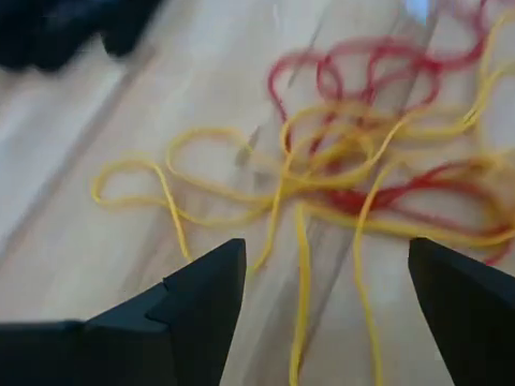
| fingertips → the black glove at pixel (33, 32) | 21 cm |
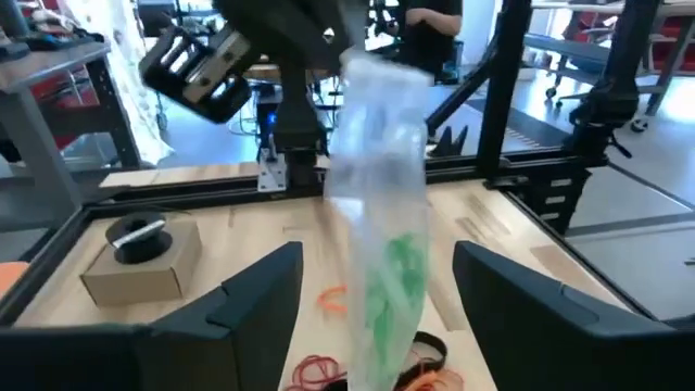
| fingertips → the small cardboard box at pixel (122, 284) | 43 cm |
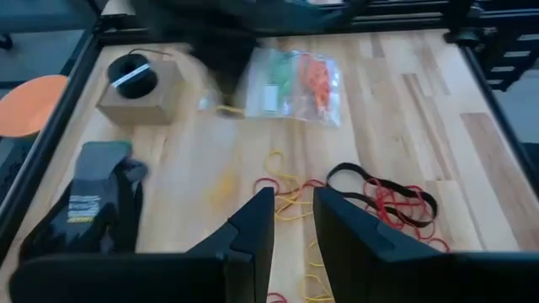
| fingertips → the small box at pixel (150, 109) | 39 cm |
